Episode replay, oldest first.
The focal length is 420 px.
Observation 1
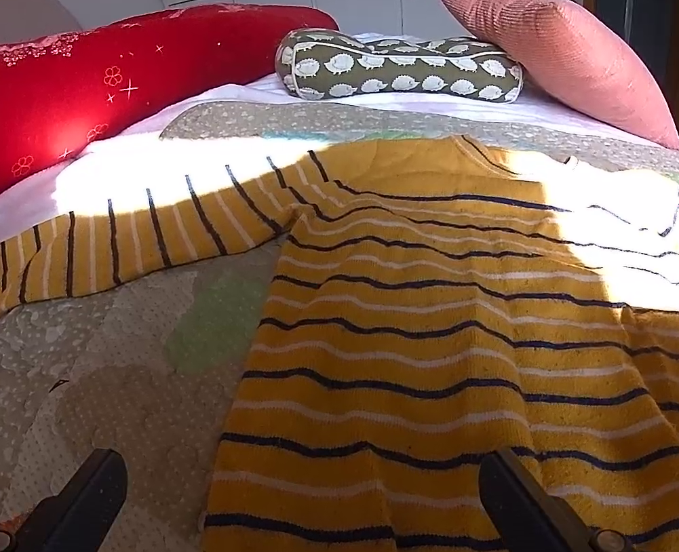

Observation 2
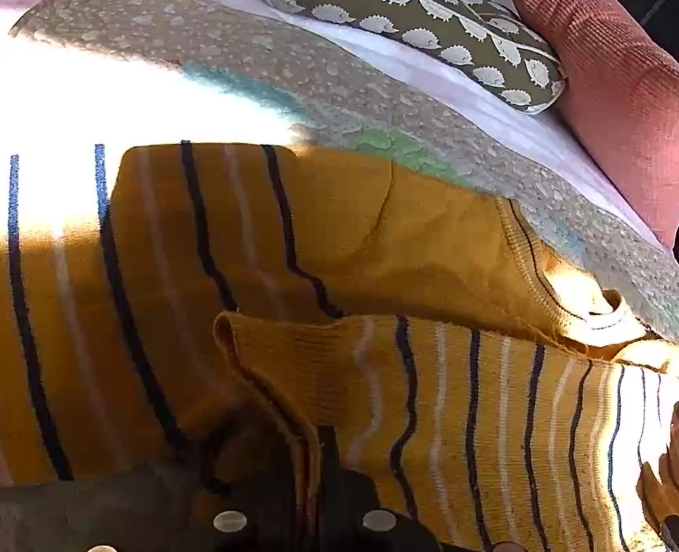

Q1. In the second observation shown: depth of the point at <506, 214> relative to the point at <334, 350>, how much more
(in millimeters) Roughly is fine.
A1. by 118 mm

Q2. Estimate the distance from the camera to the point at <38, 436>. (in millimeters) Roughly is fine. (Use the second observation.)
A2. Roughly 102 mm from the viewpoint.

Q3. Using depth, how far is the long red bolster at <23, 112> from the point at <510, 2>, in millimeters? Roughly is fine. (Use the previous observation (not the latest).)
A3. It's about 729 mm.

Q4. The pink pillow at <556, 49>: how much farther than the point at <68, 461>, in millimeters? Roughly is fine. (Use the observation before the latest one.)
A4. Something like 299 mm.

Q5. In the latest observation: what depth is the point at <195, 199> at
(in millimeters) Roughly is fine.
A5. I'd estimate 171 mm.

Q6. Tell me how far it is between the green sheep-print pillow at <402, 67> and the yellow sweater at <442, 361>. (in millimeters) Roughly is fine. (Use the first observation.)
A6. Around 530 mm.

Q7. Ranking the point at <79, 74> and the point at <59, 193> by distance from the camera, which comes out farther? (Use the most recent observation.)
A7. Probably the point at <79, 74>.

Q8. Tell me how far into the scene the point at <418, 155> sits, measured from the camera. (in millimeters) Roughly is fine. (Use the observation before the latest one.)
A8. Estimated at 410 mm.

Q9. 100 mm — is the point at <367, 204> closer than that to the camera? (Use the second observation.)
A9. No

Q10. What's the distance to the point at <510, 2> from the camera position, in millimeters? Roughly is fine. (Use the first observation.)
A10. 520 mm.

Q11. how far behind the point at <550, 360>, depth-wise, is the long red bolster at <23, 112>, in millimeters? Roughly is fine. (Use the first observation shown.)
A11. About 208 mm.

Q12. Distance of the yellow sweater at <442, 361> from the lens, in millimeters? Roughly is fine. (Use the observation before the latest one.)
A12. The camera is 208 mm from the yellow sweater at <442, 361>.

